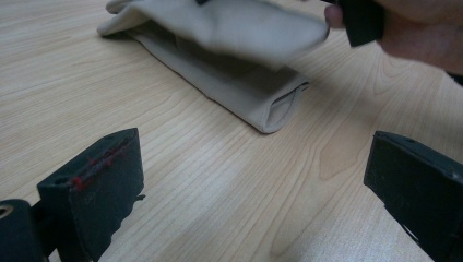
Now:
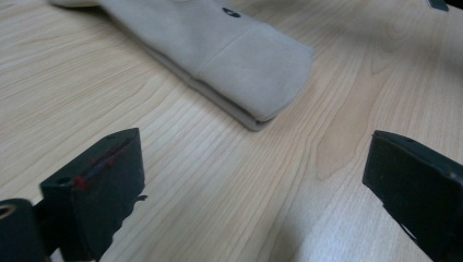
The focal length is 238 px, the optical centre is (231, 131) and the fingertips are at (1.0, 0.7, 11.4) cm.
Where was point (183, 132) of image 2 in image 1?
[201, 135]
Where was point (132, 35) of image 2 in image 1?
[161, 58]
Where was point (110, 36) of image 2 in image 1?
[144, 60]
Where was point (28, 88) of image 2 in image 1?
[76, 97]
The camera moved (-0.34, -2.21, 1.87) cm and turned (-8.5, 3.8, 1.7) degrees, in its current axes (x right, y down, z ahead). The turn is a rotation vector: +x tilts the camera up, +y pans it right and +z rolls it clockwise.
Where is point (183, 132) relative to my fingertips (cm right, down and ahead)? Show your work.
In image 1: (201, 135)
Lens distortion: small
With the camera's turn undone = (201, 135) rotated by (8.5, -3.8, -1.7) degrees = (184, 101)
Parallax in y = 101 - 132 = -31 px
Pixels from centre = 101 - 131 = -30 px
Depth = (focal length * move down - pixels from centre * move ahead) / parallax = (238 * (-2.21) - (-30) * 1.87) / (-31) = (-525.98 - (-56.1)) / (-31) = -469.88 / (-31) = 15.2 cm
Right of the camera = (x - centre x) * depth / focal length = (183 - 231) * 15.2 / 238 = -3.1 cm
Down from the camera = (y - centre y) * depth / focal length = (132 - 131) * 15.2 / 238 = 0.1 cm
Offset = (right, down, depth) - fingertips = (-3.1, 0.1, 15.2) - (1.0, 0.7, 11.4) = (-4.1, -0.6, 3.8) cm
Would the fingertips close on that exact spot? no
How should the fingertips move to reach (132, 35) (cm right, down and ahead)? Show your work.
In image 1: (161, 58)
Lens distortion: small
With the camera's turn undone = (161, 58) rotated by (8.5, -3.8, -1.7) degrees = (136, 18)
Parallax in y = 18 - 35 = -17 px
Pixels from centre = 18 - 131 = -113 px
Depth = (focal length * move down - pixels from centre * move ahead) / parallax = (238 * (-2.21) - (-113) * 1.87) / (-17) = (-525.98 - (-211.31)) / (-17) = -314.67 / (-17) = 18.5 cm
Right of the camera = (x - centre x) * depth / focal length = (132 - 231) * 18.5 / 238 = -7.7 cm
Down from the camera = (y - centre y) * depth / focal length = (35 - 131) * 18.5 / 238 = -7.5 cm
Offset = (right, down, depth) - fingertips = (-7.7, -7.5, 18.5) - (1.0, 0.7, 11.4) = (-8.7, -8.2, 7.1) cm
Would the fingertips close on that exact spot? no
